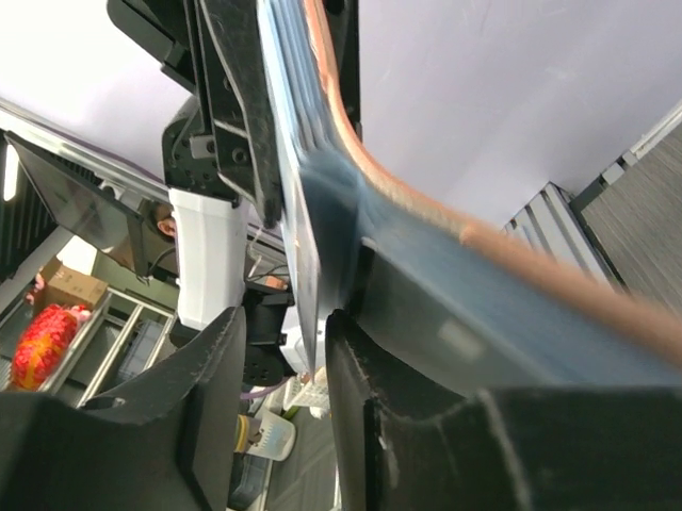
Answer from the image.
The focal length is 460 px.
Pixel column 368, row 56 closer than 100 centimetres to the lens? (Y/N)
Y
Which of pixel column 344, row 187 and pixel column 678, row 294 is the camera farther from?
The more distant is pixel column 678, row 294.
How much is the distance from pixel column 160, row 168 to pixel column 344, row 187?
It comes to 67.4 centimetres.
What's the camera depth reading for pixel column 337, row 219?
Its depth is about 10.4 centimetres.
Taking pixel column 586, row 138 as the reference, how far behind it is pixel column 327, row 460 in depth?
Estimated 220.3 centimetres.
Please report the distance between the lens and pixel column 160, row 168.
Roughly 69.7 centimetres from the viewpoint.
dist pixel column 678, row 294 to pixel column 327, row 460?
Approximately 273.1 centimetres.
